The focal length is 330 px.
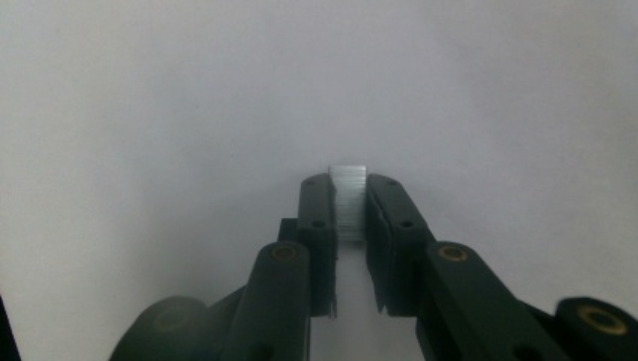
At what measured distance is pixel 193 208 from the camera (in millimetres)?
119

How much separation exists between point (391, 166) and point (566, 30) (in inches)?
3.09

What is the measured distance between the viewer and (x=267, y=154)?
119 mm

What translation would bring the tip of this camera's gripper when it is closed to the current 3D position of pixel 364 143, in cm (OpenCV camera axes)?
(0.8, -1.9, 0.5)

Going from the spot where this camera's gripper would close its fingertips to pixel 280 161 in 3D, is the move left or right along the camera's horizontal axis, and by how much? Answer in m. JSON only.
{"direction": "left", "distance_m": 0.022}

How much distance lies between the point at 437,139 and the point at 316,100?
0.148 feet

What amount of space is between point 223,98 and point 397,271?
8.8 centimetres

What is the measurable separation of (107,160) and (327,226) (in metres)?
0.097

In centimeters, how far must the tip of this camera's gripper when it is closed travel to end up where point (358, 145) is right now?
2.0

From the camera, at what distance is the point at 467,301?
0.054 meters

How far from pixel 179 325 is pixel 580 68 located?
0.474ft

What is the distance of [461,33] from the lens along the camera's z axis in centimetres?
11.7

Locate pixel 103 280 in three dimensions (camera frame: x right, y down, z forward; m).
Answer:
(-0.079, 0.037, 0.120)

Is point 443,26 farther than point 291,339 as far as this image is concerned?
Yes

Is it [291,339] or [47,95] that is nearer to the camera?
[291,339]

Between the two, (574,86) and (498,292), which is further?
(574,86)

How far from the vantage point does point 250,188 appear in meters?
0.118

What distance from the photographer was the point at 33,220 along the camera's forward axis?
0.122m

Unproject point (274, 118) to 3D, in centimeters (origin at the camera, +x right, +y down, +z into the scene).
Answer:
(-1.6, -2.2, 11.9)

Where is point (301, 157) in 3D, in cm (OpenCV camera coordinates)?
(-0.6, -0.8, 11.8)

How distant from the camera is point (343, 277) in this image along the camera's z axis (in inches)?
4.49

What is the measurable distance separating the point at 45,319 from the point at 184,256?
0.058 m

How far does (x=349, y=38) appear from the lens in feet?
0.392

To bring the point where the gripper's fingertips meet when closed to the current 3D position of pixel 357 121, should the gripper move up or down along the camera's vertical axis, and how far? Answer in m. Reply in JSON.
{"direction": "up", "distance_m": 0.028}

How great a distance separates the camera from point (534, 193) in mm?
113
